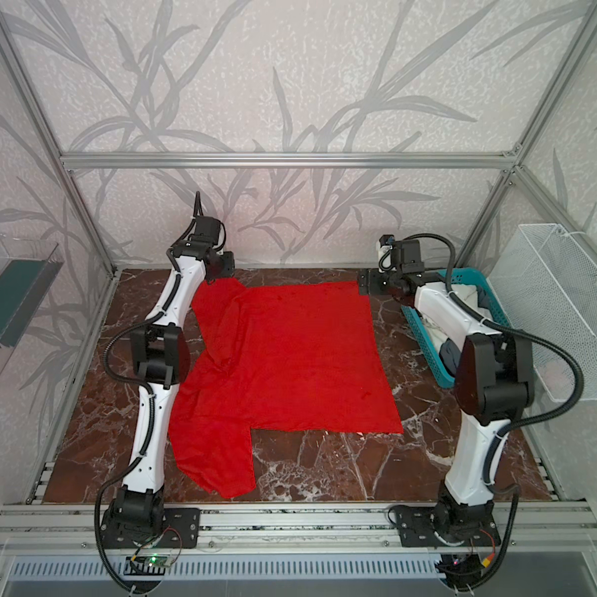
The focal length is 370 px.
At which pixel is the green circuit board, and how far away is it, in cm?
(135, 565), 72.6 cm
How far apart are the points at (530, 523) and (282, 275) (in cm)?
87.9
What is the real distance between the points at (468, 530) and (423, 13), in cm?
102.7
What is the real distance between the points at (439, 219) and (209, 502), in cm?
102.6
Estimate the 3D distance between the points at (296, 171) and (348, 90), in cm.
23.9
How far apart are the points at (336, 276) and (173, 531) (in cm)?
84.1
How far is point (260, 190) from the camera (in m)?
1.067
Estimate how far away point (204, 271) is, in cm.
79.1
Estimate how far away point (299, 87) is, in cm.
85.8
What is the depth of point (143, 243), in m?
1.215
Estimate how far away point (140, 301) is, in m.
1.150
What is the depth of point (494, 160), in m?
0.968
